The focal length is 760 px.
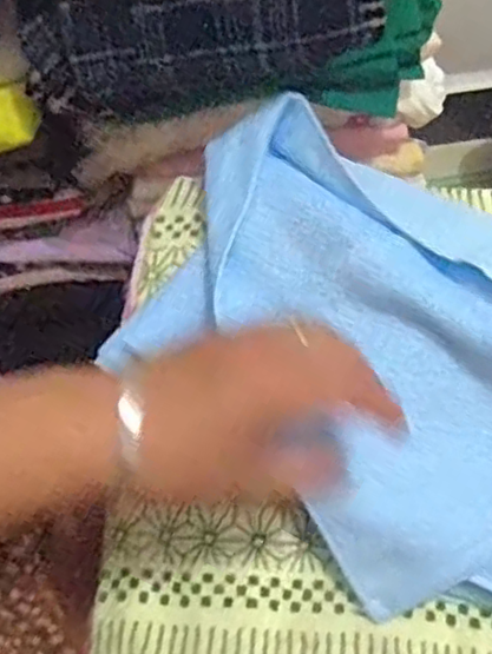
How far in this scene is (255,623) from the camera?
422 millimetres

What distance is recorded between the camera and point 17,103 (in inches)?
21.89

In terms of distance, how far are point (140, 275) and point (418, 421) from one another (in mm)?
212

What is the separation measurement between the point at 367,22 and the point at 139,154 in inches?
8.44

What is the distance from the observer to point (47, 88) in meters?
0.552

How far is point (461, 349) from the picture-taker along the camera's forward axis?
0.405m

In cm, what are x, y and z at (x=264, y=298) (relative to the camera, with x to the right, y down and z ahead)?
(1.2, -1.7, 45.1)

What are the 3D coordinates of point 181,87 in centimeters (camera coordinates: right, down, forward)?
(-4.2, -16.2, 52.2)

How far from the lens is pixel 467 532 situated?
407 mm

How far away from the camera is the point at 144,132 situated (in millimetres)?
601

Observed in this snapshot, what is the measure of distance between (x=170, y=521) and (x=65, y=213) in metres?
0.327

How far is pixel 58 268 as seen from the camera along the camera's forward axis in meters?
0.725

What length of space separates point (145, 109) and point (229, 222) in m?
0.123

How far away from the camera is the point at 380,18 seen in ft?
1.689

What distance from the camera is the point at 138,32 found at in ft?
1.613

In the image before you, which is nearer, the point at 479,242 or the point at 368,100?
the point at 479,242

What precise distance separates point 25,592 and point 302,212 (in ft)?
0.859

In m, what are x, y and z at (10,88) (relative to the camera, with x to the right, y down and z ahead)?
(-0.161, -0.165, 0.547)

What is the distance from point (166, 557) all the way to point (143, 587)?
20 mm
